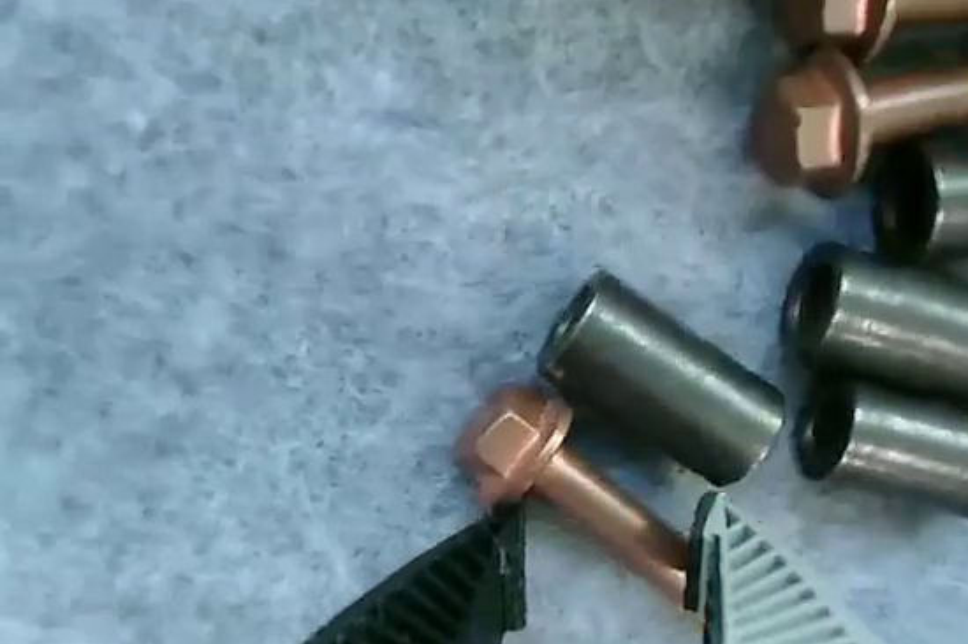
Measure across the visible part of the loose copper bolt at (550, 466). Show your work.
Physical size: about 3.5 cm
Edge pixels: (467, 425), (669, 525)
Size in the image = sqrt((669 - 467)^2 + (525 - 425)^2) = 225 px
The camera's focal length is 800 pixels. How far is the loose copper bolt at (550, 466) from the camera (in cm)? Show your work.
Depth = focal length * physical size / size in the image = 800 * 3.5 / 225 = 12.4 cm
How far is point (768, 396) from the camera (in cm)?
11.0
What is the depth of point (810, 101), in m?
0.104
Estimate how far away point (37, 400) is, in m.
0.107
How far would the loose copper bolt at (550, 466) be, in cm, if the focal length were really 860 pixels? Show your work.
Depth = focal length * physical size / size in the image = 860 * 3.5 / 225 = 13.4 cm
